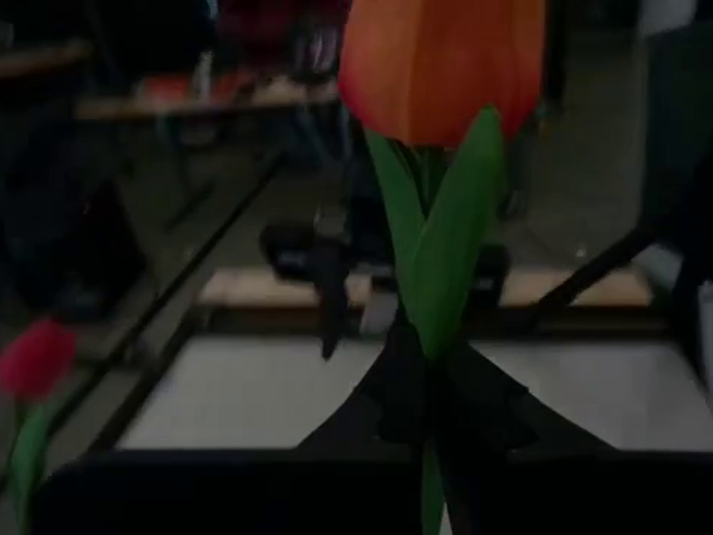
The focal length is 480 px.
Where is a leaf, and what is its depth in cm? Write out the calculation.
Location: (435, 290)
Opposite edges: (419, 333), (493, 111)
Apparent size = sqrt((493 - 419)^2 + (333 - 111)^2) = 234 px
Physical size ≈ 4.4 cm
Distance from the camera = focal length * physical size / apparent size = 480 * 4.4 / 234 = 9.0 cm
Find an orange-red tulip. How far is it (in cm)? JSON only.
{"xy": [441, 57], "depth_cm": 8.3}
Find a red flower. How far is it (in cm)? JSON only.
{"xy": [33, 363], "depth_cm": 24.7}
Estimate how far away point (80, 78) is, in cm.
364.8
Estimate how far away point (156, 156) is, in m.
4.325
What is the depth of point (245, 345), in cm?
74.0
